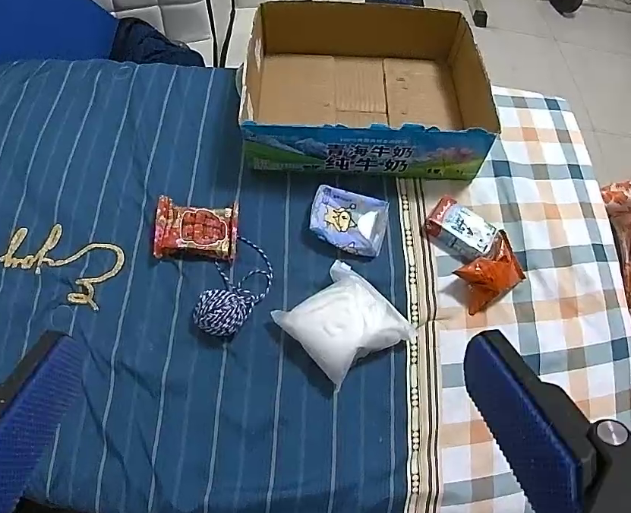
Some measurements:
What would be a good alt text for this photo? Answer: Small packages, a ball of cord and an open box are laid out on fabric in front of a two-fingered gripper.
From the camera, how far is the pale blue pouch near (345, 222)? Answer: 532 millimetres
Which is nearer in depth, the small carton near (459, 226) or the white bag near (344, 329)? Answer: the white bag
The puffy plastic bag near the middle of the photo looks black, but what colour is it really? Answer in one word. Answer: White
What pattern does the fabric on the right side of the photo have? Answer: It has a plaid pattern of orange, blue-grey and white checks.
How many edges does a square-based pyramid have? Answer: Eight edges
